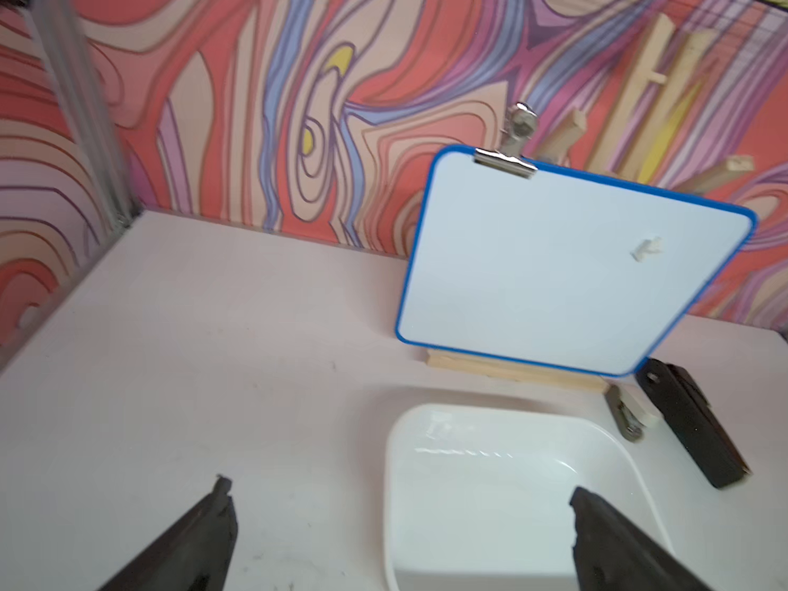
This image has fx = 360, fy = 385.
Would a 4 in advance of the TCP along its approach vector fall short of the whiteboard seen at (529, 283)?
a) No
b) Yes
b)

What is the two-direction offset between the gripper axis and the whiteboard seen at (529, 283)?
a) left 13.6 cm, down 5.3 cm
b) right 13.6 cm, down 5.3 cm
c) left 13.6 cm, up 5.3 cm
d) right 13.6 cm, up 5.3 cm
b)

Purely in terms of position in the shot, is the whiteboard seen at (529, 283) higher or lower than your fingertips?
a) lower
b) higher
b)

